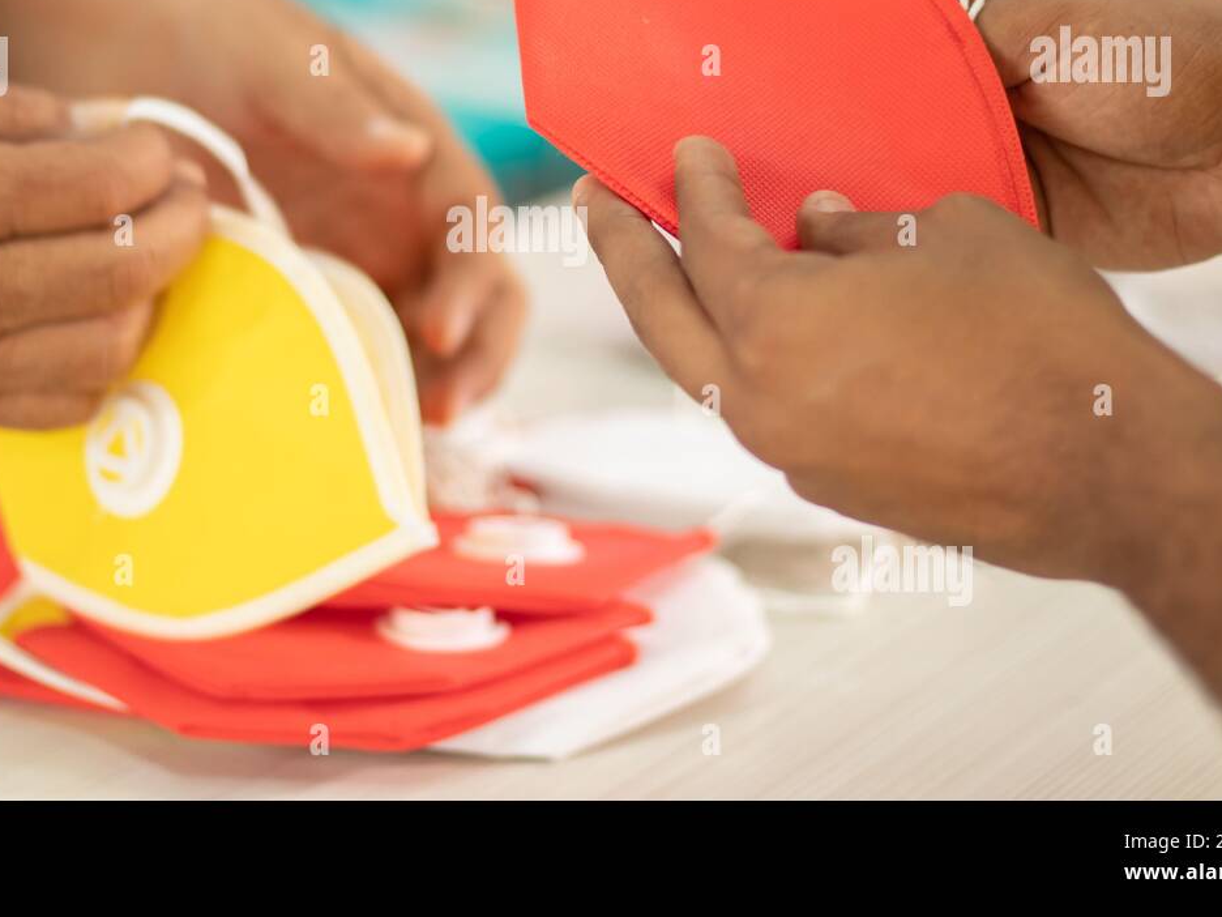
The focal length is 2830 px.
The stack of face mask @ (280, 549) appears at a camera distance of 67.5 centimetres.
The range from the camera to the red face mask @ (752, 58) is 64.2 centimetres.
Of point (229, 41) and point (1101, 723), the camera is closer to point (1101, 723).
